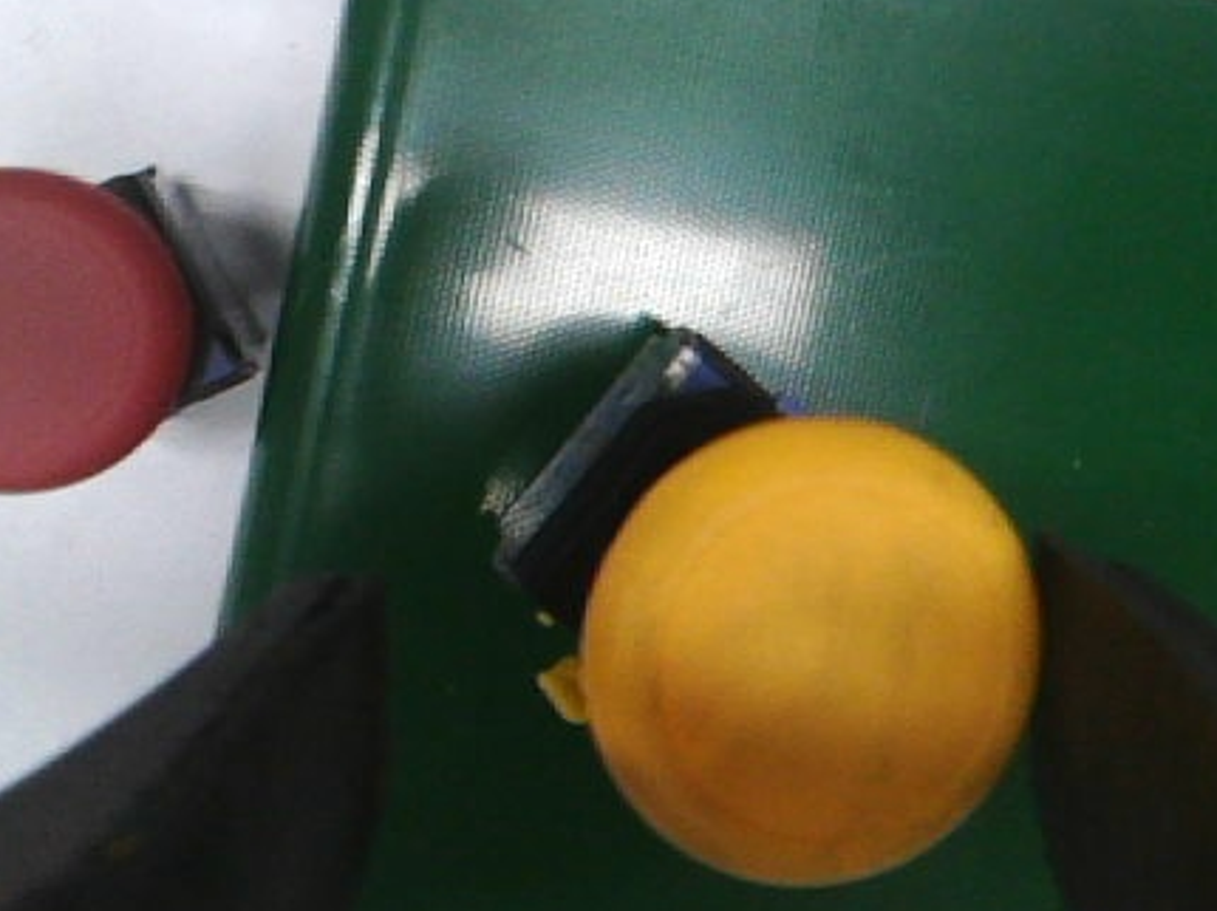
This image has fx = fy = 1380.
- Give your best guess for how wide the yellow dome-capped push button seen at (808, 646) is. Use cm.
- around 4.3 cm
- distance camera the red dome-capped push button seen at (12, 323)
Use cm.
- around 16.2 cm
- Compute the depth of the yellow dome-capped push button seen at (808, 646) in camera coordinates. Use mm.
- around 121 mm
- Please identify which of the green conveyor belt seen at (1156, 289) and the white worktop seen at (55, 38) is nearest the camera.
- the green conveyor belt
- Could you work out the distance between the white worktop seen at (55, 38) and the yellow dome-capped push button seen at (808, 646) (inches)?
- around 7.0 in
